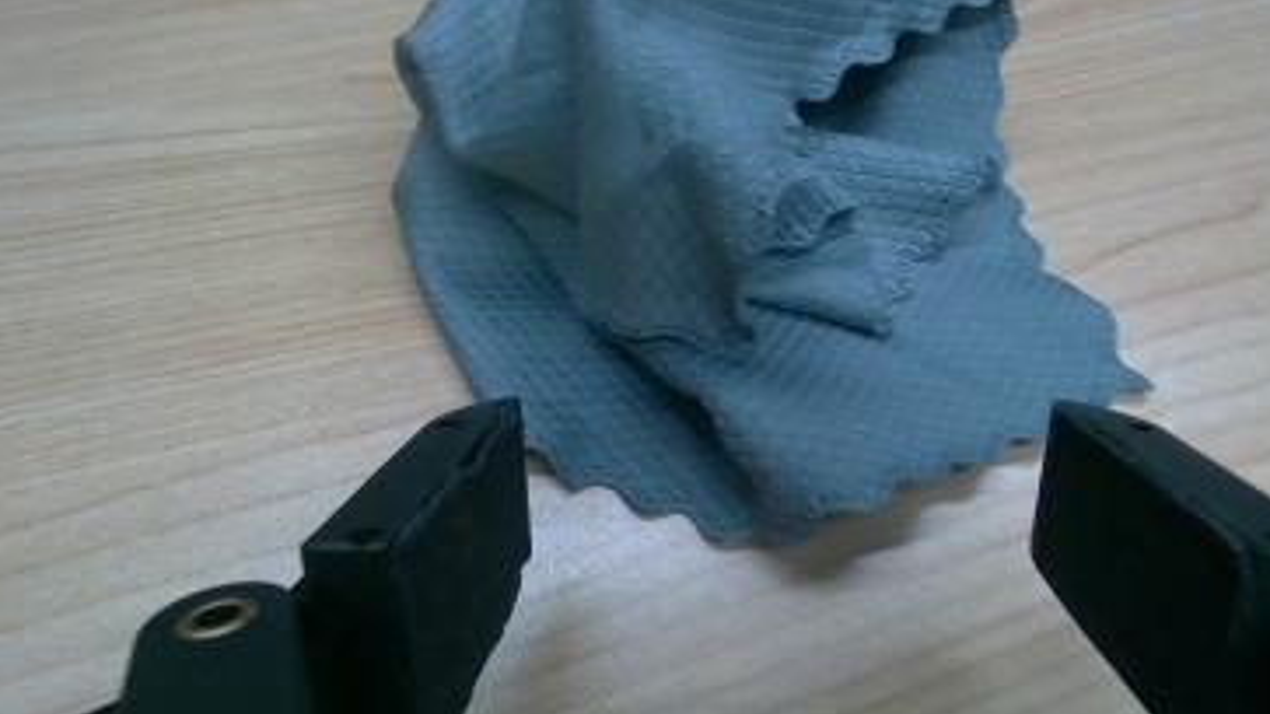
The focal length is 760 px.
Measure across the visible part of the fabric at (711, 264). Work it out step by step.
True size ≈ 12.4 cm
Endpoints: (414, 264), (1040, 264)
Size in the image = 1040 - 414 = 626 px
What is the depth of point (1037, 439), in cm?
13.3
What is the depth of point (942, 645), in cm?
11.5
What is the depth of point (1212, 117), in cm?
18.8
